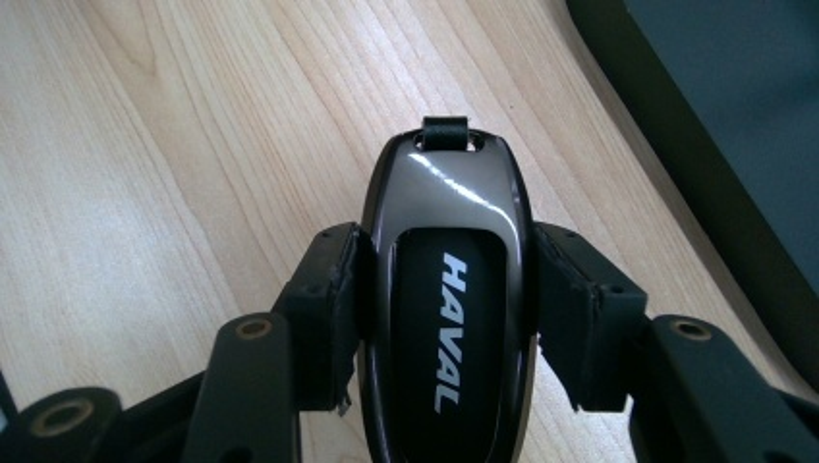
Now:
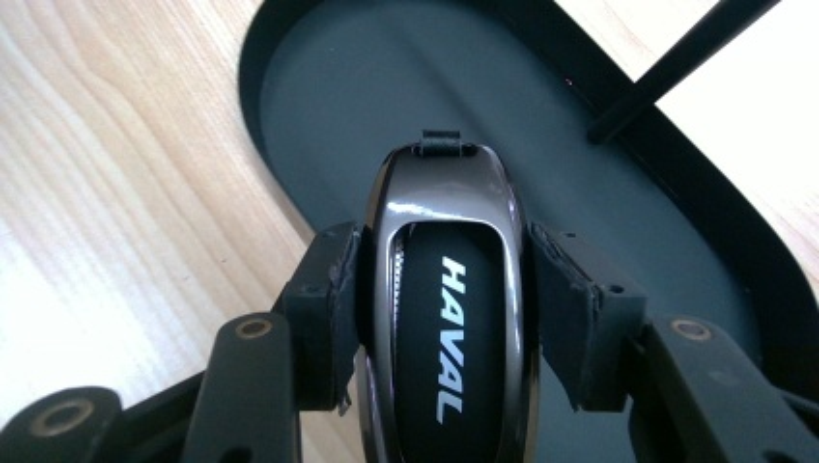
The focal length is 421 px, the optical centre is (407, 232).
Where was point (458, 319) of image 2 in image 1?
moved
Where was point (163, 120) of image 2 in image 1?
out of view
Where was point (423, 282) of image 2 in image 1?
moved
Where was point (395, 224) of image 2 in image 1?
moved
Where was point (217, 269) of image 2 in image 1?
[503, 114]
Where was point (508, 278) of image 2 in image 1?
moved
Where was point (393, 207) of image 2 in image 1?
moved
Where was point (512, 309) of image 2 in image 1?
moved
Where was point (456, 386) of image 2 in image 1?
moved
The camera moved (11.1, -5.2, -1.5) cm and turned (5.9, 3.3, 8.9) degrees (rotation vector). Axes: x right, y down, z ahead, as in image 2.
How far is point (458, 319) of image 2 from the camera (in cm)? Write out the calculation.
Match in image 1: it moved, so can't triangulate
Estimated depth ≈ 8.7 cm
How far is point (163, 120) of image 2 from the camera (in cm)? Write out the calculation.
Match in image 1: out of view, so can't triangulate
Estimated depth ≈ 20.8 cm
